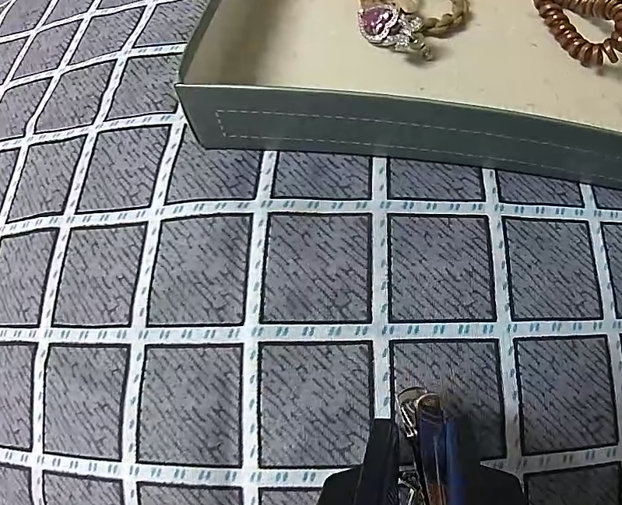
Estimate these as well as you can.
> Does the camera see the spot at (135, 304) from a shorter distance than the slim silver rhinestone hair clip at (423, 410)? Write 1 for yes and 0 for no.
0
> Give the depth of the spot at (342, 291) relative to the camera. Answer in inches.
approx. 5.9 inches
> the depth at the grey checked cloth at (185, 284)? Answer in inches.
approx. 6.1 inches
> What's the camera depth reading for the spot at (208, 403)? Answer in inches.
approx. 5.5 inches
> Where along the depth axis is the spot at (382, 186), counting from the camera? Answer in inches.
approx. 6.5 inches
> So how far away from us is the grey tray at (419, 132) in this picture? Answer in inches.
approx. 5.9 inches
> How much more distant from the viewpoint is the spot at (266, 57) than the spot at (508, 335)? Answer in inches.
approx. 2.0 inches
